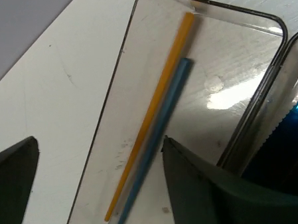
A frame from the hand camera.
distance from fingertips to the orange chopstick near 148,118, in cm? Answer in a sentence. The gap between the jaw tips and the orange chopstick near 148,118 is about 7.3 centimetres.
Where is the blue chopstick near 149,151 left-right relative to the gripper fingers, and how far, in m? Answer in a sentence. Lining my fingers up with the blue chopstick near 149,151 takes a sideways move of 0.038 metres to the right.
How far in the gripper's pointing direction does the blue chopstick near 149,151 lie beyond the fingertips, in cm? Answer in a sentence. Projected onto the approach axis, the distance from the fingertips to the blue chopstick near 149,151 comes to 3.1 centimetres.
